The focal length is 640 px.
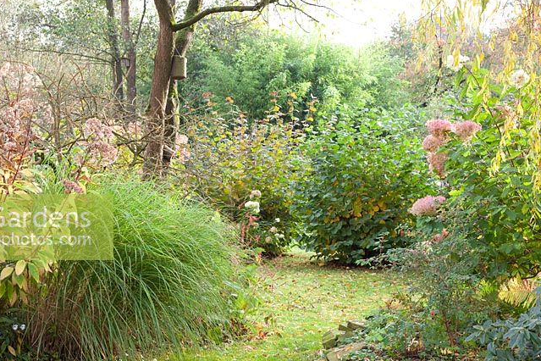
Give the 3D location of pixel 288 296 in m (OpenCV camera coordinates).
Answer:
(0.18, 1.15, 6.41)

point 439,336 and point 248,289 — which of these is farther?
point 248,289

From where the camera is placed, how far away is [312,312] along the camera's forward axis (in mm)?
5770

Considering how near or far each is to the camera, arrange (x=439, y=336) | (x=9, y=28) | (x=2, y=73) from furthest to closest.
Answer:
(x=9, y=28)
(x=2, y=73)
(x=439, y=336)

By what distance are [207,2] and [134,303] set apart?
32.5ft

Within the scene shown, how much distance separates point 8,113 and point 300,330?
2.85 meters

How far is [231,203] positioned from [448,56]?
5.31m

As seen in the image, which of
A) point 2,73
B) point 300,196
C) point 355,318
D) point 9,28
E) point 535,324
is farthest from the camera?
point 9,28

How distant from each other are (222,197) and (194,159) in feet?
3.47

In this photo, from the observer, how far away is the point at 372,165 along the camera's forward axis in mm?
8202

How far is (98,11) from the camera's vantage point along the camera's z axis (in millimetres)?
15093

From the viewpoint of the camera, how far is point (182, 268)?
12.6 ft

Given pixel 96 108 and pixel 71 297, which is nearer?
pixel 71 297

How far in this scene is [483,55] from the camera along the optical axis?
3282 mm

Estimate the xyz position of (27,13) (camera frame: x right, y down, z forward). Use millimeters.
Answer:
(-5720, -3937, 14985)

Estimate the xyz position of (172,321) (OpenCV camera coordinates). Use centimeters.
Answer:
(-57, 81, 370)

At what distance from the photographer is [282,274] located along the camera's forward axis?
25.7 feet

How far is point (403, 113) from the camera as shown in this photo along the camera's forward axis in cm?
824

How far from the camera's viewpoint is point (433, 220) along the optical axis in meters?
4.56

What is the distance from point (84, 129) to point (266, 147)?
16.1ft

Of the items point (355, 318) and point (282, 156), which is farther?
point (282, 156)

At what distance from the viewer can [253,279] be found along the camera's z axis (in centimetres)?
488

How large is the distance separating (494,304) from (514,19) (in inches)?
65.5
